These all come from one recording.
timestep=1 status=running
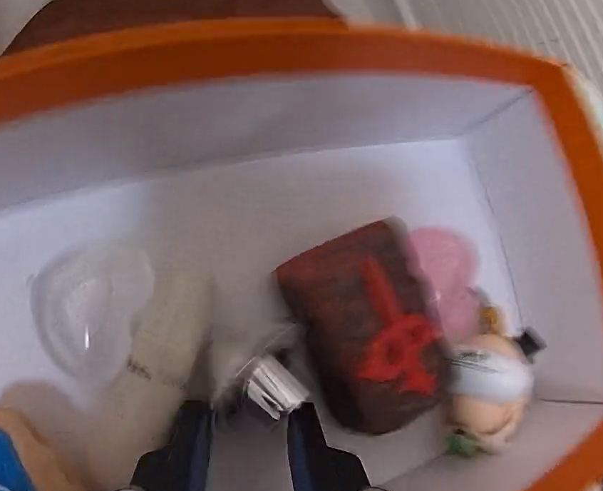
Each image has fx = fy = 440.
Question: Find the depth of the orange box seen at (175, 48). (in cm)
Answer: Somewhere near 7.7cm.

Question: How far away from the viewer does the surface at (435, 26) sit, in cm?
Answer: Maybe 71.1cm.

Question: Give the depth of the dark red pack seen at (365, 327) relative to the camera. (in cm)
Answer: Depth: 11.5cm.

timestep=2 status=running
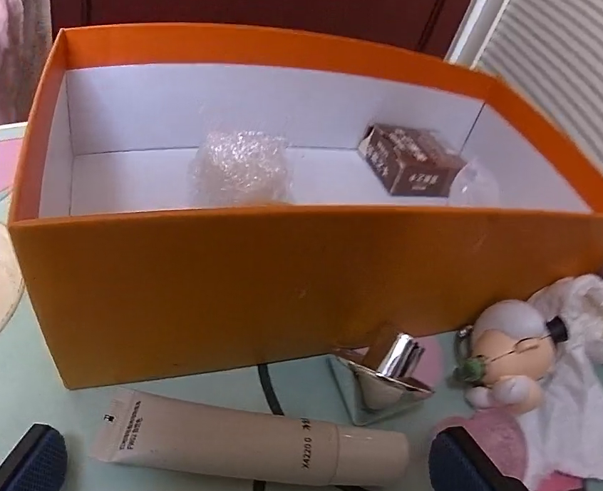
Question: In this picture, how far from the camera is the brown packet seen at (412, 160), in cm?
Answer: Maybe 21.6cm.

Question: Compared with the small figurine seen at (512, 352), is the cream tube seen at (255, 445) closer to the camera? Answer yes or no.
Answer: yes

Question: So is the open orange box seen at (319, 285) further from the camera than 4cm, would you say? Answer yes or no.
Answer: yes

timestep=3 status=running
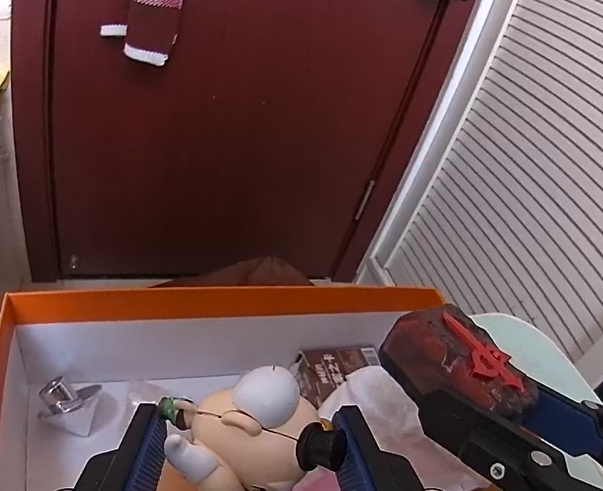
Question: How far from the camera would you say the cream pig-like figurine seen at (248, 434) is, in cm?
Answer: Somewhere near 9.2cm.

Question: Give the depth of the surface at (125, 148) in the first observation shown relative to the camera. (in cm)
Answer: Roughly 10.6cm.

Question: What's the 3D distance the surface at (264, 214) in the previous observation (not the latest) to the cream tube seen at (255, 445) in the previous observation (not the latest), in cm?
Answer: It's about 5.8cm.

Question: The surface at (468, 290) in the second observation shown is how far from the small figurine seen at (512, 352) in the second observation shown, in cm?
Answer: Around 2.6cm.

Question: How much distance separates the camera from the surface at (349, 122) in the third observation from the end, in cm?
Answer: The depth is 13.6cm.

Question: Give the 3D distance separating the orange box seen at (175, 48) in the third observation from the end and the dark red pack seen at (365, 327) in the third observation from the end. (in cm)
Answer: The distance is about 8.2cm.

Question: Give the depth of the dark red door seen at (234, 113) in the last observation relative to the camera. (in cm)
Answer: Somewhere near 76.5cm.

